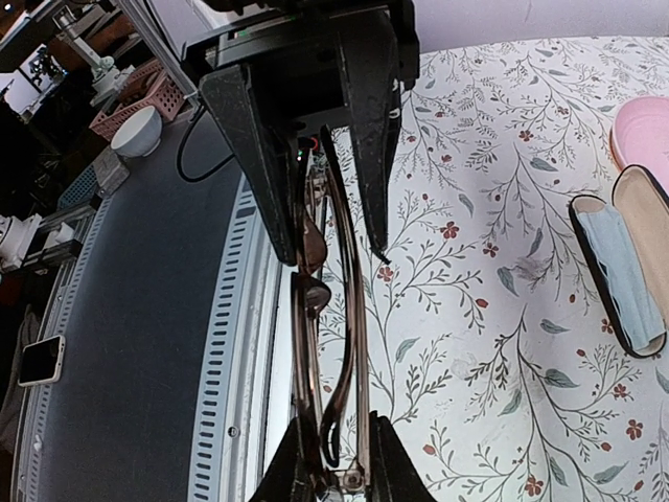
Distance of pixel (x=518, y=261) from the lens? approximately 30.0 centimetres
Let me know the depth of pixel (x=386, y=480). approximately 6.1 centimetres
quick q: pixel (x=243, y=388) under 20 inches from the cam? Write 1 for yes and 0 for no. 1
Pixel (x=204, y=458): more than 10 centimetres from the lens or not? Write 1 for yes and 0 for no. 1
